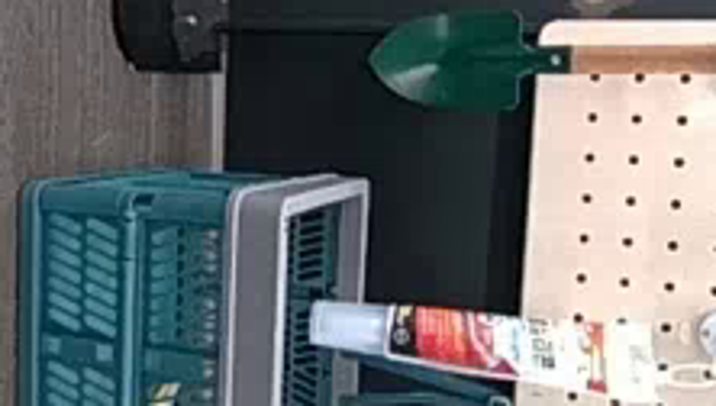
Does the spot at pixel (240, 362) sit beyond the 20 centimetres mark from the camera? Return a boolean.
True

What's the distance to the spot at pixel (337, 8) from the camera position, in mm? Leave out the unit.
596

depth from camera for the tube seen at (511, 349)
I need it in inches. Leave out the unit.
17.3

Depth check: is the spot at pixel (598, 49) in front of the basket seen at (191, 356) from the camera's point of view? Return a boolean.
False

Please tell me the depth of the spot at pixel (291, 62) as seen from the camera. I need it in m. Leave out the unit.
0.604

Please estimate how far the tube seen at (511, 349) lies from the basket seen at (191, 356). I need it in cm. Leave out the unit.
19.8

